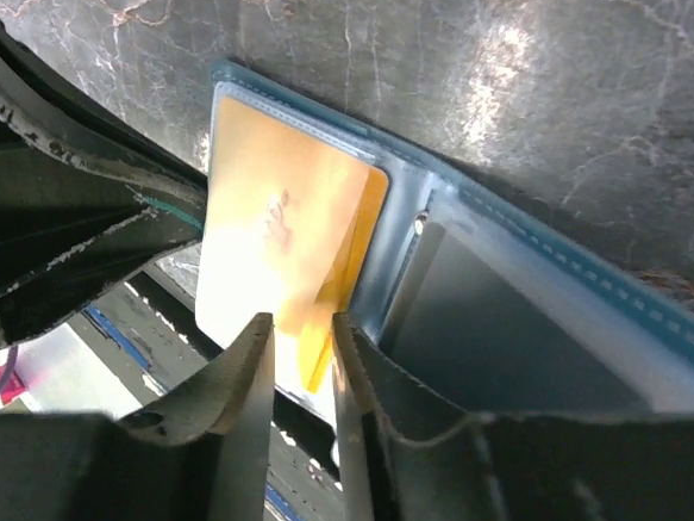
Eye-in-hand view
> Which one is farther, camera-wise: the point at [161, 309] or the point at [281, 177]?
The point at [161, 309].
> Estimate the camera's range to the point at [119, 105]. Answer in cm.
19.9 cm.
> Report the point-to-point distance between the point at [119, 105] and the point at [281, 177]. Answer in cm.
10.2 cm.
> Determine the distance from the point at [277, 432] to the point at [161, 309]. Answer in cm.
8.9 cm.
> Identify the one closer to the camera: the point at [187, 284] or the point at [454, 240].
The point at [454, 240].
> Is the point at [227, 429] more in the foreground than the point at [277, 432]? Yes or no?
Yes.
